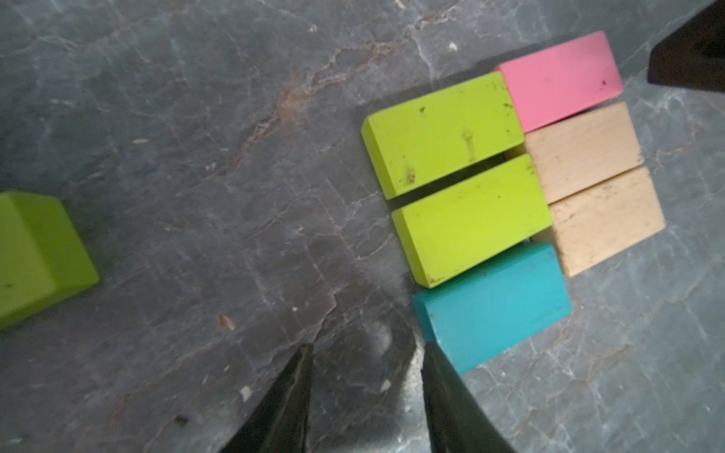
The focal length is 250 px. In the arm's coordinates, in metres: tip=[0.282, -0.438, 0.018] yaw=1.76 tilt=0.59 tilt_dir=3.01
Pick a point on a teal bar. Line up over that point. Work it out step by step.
Teal bar: pixel (494, 306)
Where the gripper would land: (362, 356)
Offset right in the image ≈ 0.048 m
Offset up in the image ≈ 0.019 m
Image right, in the arm's axes = (cos(yaw), sin(yaw)) = (cos(1.76), sin(1.76)) = (-0.188, 0.982)
Image up, in the arm's axes = (-sin(yaw), cos(yaw)) = (-0.982, -0.188)
Move = offset right × image right + offset up × image up = 0.048 × (-0.188, 0.982) + 0.019 × (-0.982, -0.188) = (-0.028, 0.044) m
Goal = tip + move = (0.282, -0.438) + (-0.028, 0.044) = (0.254, -0.394) m
Length of the move = √((-0.028)² + 0.044²) = 0.052 m
Lined up before moving (within 0.02 m)? 0.052 ≥ 0.02, so no
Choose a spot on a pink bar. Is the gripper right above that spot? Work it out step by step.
Pink bar: pixel (561, 78)
Where the gripper would land: (362, 356)
Offset right in the image ≈ 0.084 m
Offset up in the image ≈ 0.109 m
Image right, in the arm's axes = (cos(yaw), sin(yaw)) = (cos(1.76), sin(1.76)) = (-0.188, 0.982)
Image up, in the arm's axes = (-sin(yaw), cos(yaw)) = (-0.982, -0.188)
Move = offset right × image right + offset up × image up = 0.084 × (-0.188, 0.982) + 0.109 × (-0.982, -0.188) = (-0.123, 0.062) m
Goal = tip + move = (0.282, -0.438) + (-0.123, 0.062) = (0.159, -0.376) m
Length of the move = √((-0.123)² + 0.062²) = 0.138 m
Lined up (within 0.02 m)? 0.138 ≥ 0.02, so no
